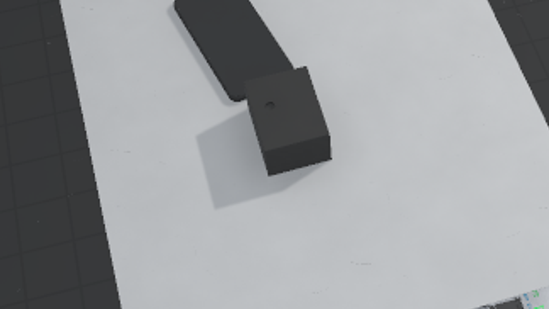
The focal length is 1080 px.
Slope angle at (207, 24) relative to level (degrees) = 0°
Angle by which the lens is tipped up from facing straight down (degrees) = 32°
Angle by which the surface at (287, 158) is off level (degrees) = 90°
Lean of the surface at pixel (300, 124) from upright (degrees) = 90°
